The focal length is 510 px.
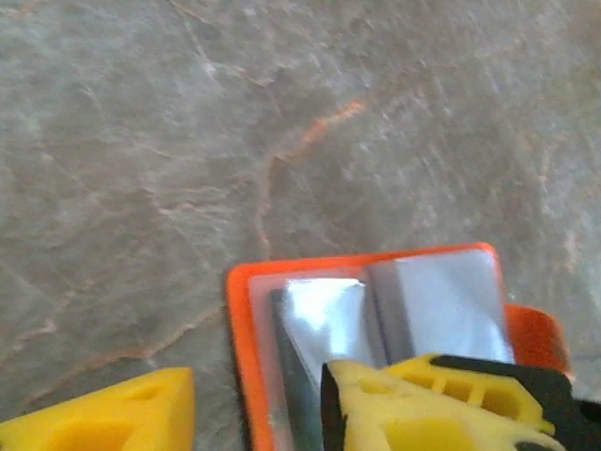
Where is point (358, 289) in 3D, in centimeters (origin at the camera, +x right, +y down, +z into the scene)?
(2.3, 2.5, 20.7)

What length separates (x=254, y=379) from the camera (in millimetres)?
169

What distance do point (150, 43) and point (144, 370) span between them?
11.0 cm

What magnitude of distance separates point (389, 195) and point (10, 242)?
17.2cm

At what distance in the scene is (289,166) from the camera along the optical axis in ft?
0.675

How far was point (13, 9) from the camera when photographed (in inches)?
5.46

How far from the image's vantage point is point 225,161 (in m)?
0.183

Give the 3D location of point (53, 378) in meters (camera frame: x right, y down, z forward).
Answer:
(-0.065, 0.040, 0.129)

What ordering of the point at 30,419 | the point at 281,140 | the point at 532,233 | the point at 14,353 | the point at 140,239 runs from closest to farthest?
the point at 30,419 → the point at 14,353 → the point at 140,239 → the point at 281,140 → the point at 532,233

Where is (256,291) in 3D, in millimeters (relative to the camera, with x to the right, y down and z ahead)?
(-16, 23, 178)

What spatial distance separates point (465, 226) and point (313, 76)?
4.99 inches

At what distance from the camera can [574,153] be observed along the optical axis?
442 millimetres

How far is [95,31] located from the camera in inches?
6.16

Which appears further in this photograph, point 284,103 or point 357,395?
point 284,103

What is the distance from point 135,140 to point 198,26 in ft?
0.190

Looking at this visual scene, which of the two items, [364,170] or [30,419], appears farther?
[364,170]

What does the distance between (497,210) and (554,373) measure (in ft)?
0.606

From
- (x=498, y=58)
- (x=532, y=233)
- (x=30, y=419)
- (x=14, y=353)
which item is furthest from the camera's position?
(x=498, y=58)

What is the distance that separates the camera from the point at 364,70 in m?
0.257

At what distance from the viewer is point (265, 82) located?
0.675 feet

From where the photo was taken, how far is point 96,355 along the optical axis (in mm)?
138

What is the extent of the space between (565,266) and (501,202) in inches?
3.48

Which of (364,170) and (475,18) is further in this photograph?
(475,18)
